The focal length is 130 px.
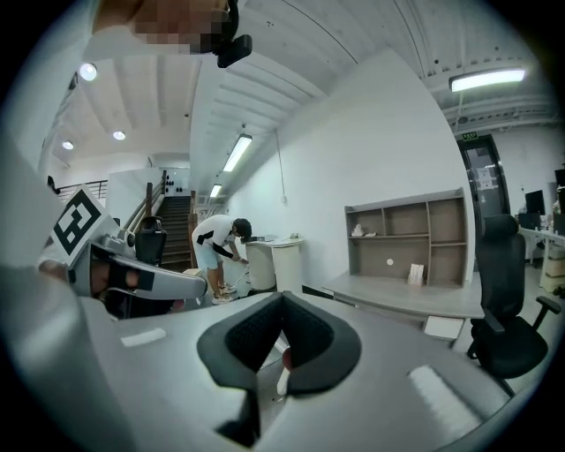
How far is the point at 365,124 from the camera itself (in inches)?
36.21

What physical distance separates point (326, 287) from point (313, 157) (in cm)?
137.3

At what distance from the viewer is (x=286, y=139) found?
1.817 meters

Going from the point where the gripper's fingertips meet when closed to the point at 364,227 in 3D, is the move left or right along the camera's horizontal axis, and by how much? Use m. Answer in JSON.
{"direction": "right", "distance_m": 0.710}

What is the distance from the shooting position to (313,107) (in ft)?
4.383

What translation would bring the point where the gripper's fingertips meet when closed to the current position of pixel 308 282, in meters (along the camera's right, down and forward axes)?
(0.341, 0.677, 1.550)

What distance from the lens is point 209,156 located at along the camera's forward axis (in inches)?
96.70

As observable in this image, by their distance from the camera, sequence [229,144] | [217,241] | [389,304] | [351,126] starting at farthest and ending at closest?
1. [229,144]
2. [217,241]
3. [351,126]
4. [389,304]

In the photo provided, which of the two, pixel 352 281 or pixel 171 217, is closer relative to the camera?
pixel 352 281

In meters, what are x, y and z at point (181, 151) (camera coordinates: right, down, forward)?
(-4.204, -3.108, 4.311)

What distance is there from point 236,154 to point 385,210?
88.07 inches

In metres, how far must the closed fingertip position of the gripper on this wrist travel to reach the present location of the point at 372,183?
1.222

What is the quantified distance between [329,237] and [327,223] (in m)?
0.154

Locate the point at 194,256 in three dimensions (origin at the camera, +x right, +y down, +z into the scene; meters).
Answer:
(-1.491, 0.509, 1.990)

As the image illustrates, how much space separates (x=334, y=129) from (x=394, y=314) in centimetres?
165.4

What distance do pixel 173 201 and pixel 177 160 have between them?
215.1 cm

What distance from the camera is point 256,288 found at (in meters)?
1.874

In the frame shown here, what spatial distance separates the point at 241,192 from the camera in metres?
3.425

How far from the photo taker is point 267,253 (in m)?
1.850

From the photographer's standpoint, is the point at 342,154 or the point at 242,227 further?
the point at 242,227

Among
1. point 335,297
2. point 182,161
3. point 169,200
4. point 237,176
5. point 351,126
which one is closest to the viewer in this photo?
point 335,297

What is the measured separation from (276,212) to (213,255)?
1150mm

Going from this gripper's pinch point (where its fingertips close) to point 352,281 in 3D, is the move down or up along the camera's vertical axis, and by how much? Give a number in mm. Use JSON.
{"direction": "down", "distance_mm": 379}

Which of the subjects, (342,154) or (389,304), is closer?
(389,304)

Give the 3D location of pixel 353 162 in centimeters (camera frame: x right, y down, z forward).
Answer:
(65.1, -58.6, 108.1)

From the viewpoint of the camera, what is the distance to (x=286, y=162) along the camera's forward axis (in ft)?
6.097

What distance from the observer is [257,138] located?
7.205ft
